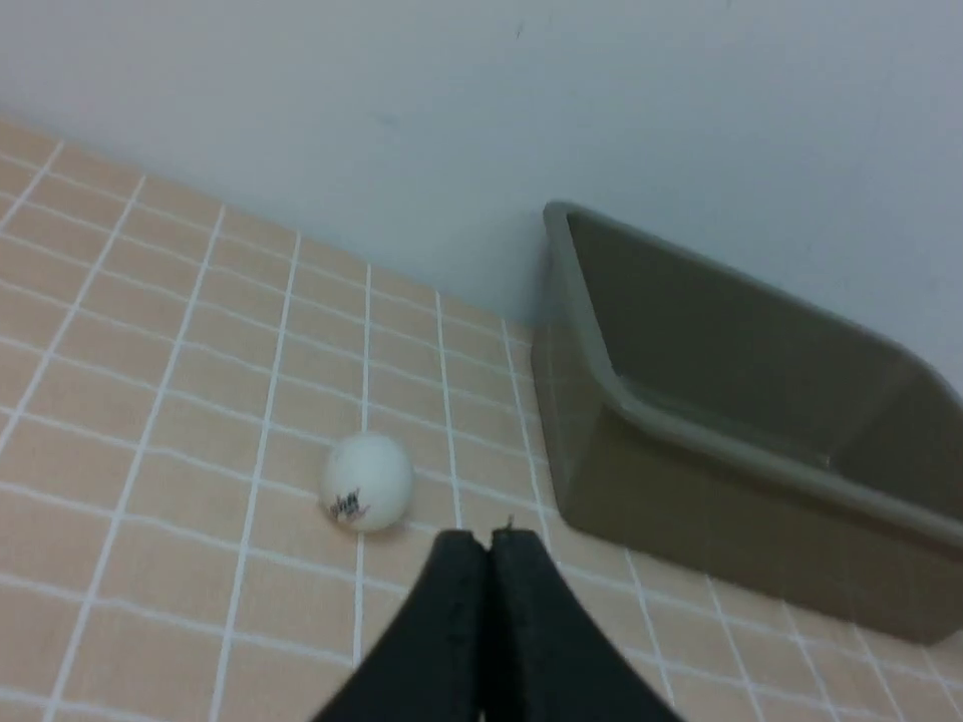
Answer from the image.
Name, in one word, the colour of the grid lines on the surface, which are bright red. White
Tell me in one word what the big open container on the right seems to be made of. Plastic
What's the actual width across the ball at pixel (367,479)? ~3.9 cm.
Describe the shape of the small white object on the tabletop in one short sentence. It is round, like a ball.
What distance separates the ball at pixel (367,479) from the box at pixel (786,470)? ~18.4 cm.
